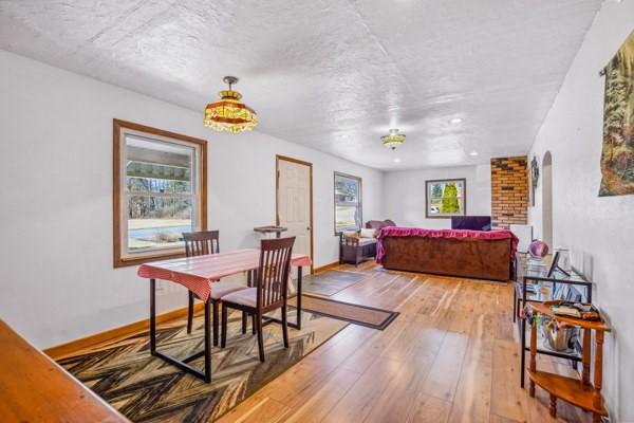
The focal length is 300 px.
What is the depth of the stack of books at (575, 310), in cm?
164.6
